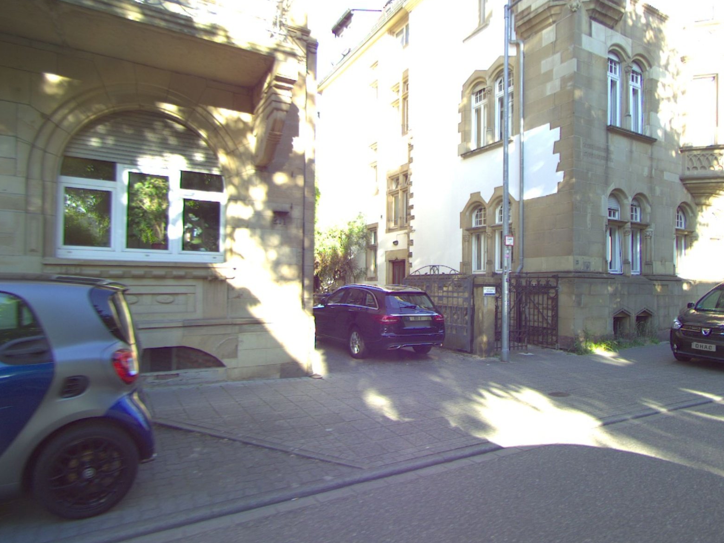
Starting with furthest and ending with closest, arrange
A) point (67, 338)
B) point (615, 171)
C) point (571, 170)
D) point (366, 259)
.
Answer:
point (366, 259), point (615, 171), point (571, 170), point (67, 338)

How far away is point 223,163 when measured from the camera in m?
6.88

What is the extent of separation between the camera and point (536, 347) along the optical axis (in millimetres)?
10703

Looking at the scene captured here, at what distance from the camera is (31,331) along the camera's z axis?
2987 mm

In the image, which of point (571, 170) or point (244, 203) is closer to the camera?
point (244, 203)

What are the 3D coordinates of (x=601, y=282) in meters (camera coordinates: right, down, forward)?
(5.92, 0.26, 11.07)

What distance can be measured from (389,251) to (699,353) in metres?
11.8

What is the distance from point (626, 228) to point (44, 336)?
13.2 metres

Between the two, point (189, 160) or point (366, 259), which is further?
point (366, 259)

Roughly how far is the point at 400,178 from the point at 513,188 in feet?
22.1

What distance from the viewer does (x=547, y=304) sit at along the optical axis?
1107 cm

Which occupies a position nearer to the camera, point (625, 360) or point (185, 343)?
point (185, 343)

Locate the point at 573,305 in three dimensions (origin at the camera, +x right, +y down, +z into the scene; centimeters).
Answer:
(499, 78, 1057)

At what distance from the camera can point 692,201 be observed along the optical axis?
13.4 metres

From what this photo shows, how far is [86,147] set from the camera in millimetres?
6170

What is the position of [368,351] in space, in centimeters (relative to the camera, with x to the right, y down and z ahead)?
(16, 162, 962)

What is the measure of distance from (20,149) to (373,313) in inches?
228

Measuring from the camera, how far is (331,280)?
23.8 m

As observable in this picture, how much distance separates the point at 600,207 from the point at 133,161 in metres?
10.3

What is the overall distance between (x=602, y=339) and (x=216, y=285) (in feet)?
29.9

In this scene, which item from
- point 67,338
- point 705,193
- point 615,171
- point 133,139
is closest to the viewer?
point 67,338

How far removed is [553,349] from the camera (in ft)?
34.1

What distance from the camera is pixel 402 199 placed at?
18398 millimetres
